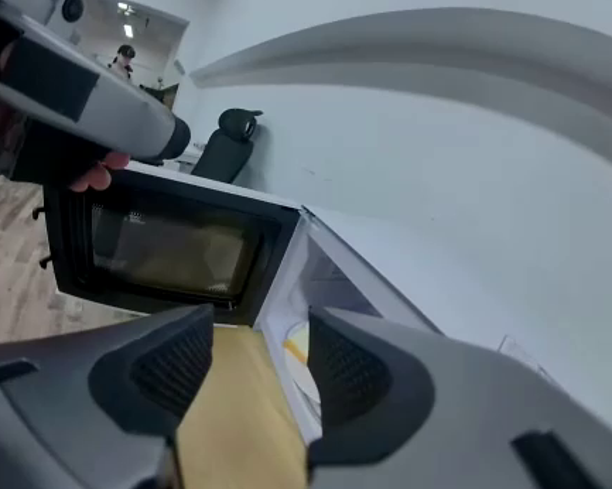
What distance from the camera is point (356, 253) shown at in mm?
224

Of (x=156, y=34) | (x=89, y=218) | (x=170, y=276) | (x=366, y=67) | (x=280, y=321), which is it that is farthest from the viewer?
(x=156, y=34)

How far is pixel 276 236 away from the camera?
0.295 metres

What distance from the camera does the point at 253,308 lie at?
1.188 feet

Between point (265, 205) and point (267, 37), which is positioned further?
point (267, 37)

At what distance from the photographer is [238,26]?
2.988ft

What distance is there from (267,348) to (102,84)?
40.0cm

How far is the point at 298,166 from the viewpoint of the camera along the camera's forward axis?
2.738ft

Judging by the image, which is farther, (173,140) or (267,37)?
(267,37)

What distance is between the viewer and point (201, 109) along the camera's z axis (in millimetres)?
1706

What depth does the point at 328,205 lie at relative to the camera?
2.440 ft

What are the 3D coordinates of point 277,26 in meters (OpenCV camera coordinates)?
(-0.073, -0.953, 0.644)

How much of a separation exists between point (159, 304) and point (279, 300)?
0.649 ft

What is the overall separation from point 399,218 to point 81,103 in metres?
0.641

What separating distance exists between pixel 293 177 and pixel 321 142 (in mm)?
188

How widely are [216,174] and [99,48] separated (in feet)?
15.745

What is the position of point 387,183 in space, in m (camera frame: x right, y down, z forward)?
(0.241, -0.169, 0.599)

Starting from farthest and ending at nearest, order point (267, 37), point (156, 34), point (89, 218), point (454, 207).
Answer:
point (156, 34), point (267, 37), point (454, 207), point (89, 218)

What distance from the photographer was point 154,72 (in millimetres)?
2574

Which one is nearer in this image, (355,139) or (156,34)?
(355,139)

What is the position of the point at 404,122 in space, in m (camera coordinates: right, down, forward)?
(0.301, -0.335, 0.546)

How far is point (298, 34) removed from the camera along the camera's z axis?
23.38 inches

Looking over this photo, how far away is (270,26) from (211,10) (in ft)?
6.637
